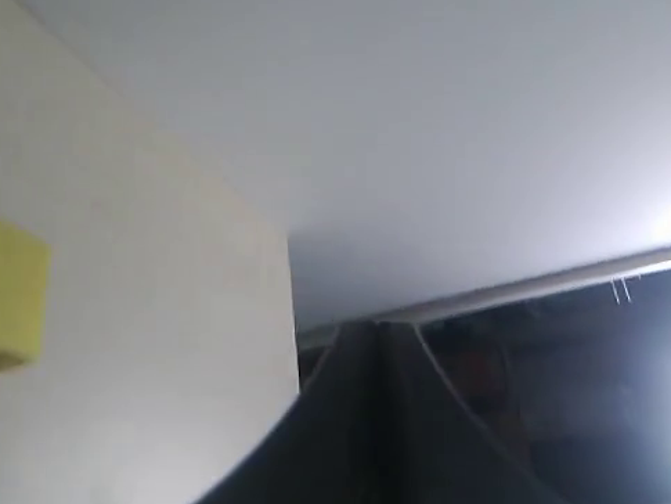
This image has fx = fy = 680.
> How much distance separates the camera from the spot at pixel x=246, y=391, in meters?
Maybe 0.896 m.
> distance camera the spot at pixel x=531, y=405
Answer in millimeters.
Somewhere near 3621 mm.
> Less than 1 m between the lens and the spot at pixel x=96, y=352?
Yes
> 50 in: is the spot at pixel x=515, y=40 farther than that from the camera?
No
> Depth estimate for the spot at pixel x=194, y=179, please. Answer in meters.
Roughly 0.887 m.
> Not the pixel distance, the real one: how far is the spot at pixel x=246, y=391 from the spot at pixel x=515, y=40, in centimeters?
Best guess: 53.8 cm.
